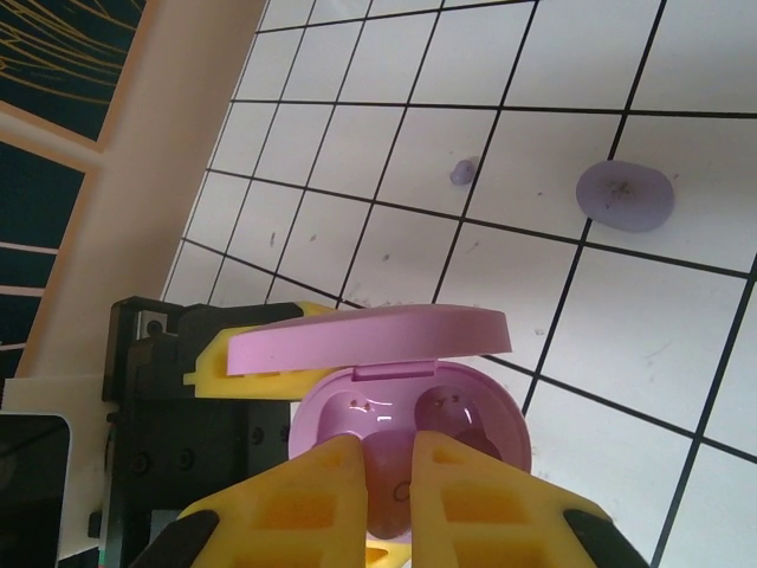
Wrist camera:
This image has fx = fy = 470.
Where does the lid lie, in cm, relative to the point between the gripper's closed fingertips? Use camera axes x right, y up, z backward.
Answer:
(0.1, 2.7, 1.6)
Suppose the fingertips of the gripper sit at the origin. Along the camera axes, x right, y up, z backward, where is the tiny lavender earbud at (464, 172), in cm?
Answer:
(7.0, 13.2, -29.8)
